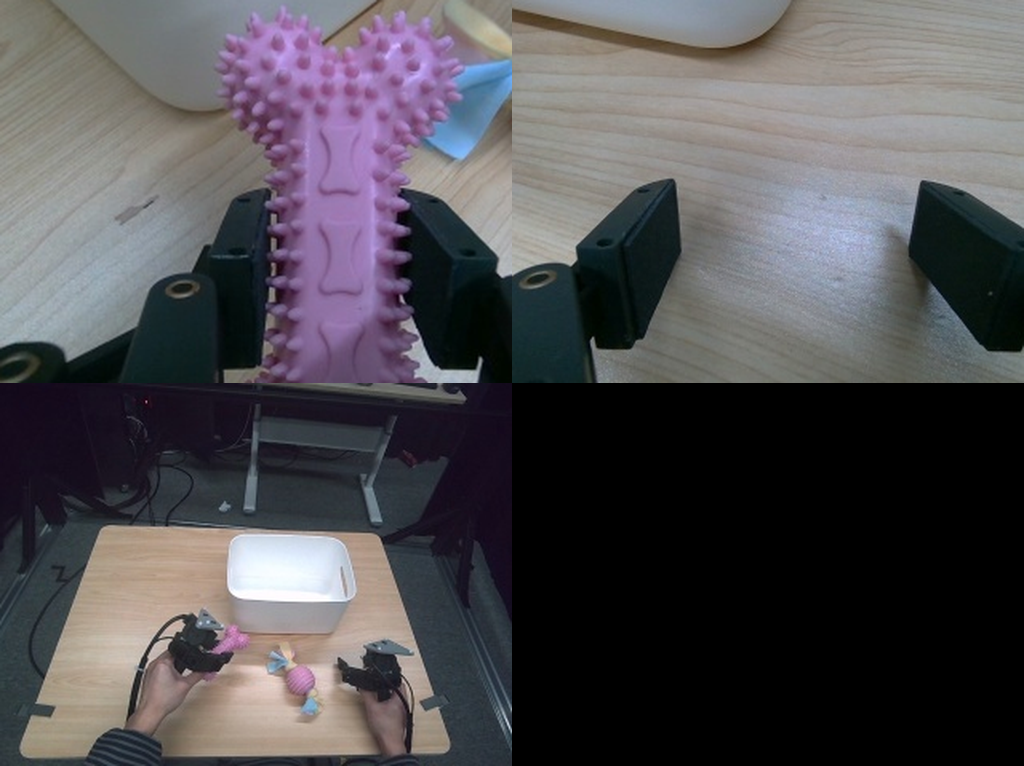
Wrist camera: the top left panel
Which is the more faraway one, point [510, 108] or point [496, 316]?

Point [510, 108].

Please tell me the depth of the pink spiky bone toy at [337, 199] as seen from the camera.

0.073 m.

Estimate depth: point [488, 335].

0.067 m.

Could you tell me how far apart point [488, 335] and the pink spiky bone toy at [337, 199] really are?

0.035 m.

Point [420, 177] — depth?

0.189 m.

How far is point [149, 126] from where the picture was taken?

0.198 m.

